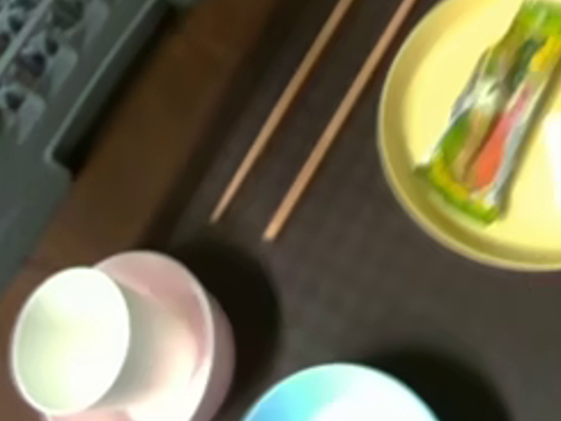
If a flashlight at the snack wrapper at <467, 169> were aimed straight at the white cup, which way across the photo would its beam point, left or right?
A. left B. right
-> A.
Rotate the picture 270 degrees clockwise. Does the snack wrapper end up below or above the white cup?
A. below B. above
-> B.
Is the statement that the white cup outsizes the plate at <534, 238> in real life untrue?
A. no B. yes
-> B.
If this photo were placed immediately to the right of another photo, would the plate at <534, 238> be closer to the join than to this photo's outer edge?
A. yes B. no
-> B.
If your backpack had only a little room left, which would be easier to squeeze in: the plate at <534, 238> or the white cup?
A. the plate B. the white cup
-> B.
